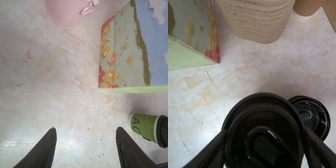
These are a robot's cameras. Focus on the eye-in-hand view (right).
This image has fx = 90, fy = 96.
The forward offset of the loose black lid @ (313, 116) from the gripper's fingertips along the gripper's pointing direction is 7.6 cm.
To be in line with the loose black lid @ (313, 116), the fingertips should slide 10.0 cm right.
